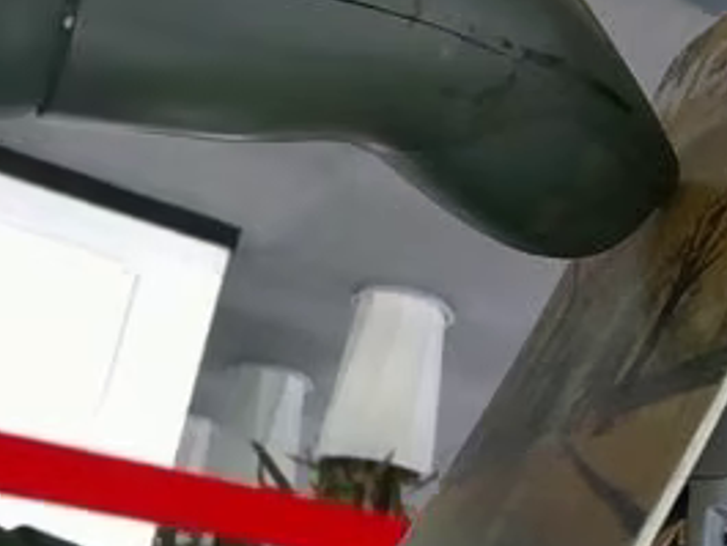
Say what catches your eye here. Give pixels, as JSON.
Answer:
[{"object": "ID card", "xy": [678, 281]}]

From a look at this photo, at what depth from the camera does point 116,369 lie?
2583mm

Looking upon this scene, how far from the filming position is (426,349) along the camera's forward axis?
9.376 feet

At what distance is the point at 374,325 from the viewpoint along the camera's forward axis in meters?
2.879

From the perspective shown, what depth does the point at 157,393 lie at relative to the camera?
2606 millimetres

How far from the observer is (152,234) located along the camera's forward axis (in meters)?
2.683

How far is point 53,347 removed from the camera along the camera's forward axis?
8.356ft

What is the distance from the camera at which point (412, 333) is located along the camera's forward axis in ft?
9.372

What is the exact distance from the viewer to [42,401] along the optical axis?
2512mm
